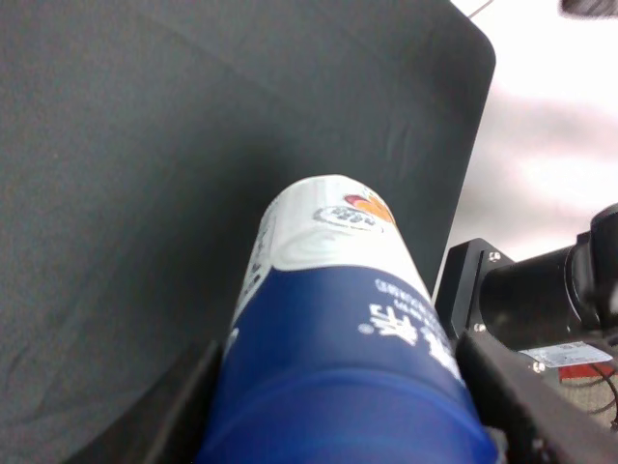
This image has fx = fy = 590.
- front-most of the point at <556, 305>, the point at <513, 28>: point at <556, 305>
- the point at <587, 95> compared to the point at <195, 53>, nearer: point at <195, 53>
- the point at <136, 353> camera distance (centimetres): 37
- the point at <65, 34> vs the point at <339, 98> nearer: point at <65, 34>
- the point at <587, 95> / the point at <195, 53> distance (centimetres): 50
